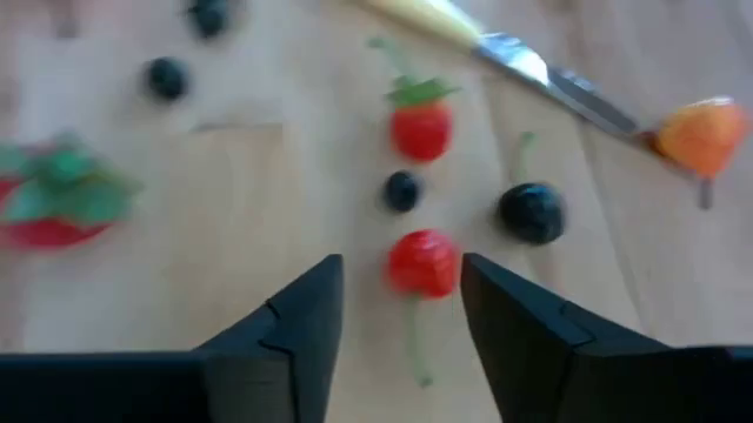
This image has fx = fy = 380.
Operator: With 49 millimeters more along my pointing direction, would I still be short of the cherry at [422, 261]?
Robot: no
